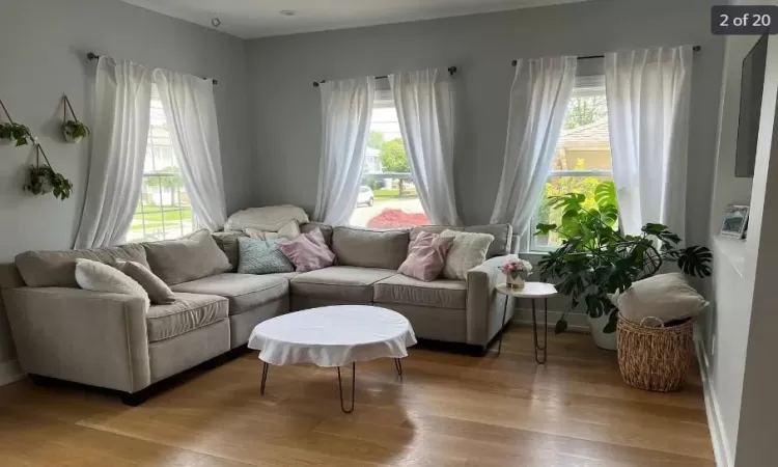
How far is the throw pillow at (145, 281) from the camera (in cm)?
334.7
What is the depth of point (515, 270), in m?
3.633
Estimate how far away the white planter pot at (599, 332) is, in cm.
385.4
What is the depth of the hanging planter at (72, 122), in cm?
365.9
